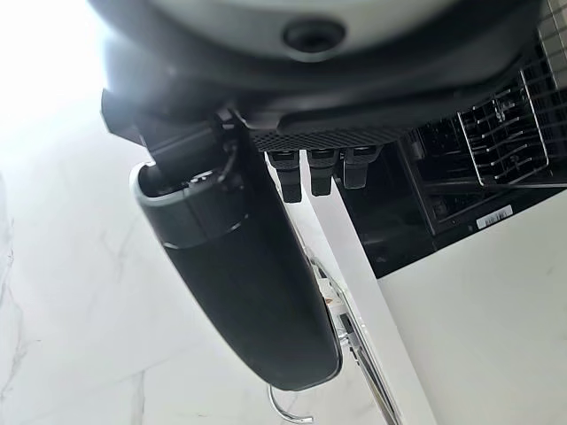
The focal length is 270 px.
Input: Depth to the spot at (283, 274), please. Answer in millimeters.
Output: ~70 millimeters
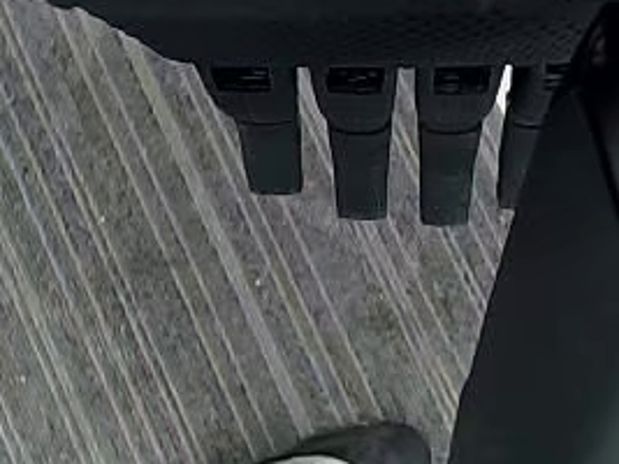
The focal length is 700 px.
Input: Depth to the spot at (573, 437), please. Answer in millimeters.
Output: ~73 millimeters
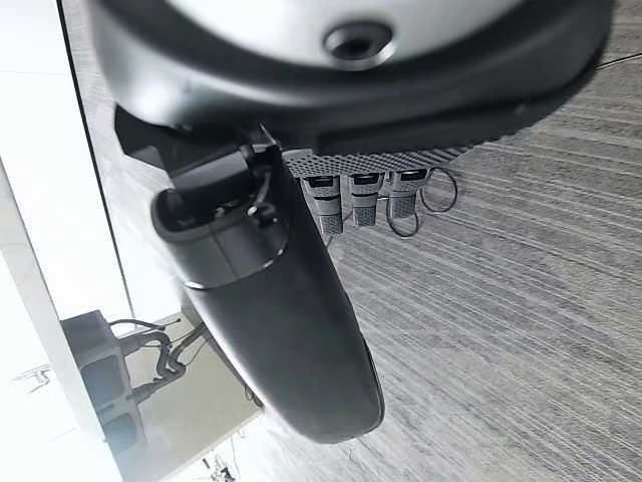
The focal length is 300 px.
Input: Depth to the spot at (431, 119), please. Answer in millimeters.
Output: ~61 millimeters
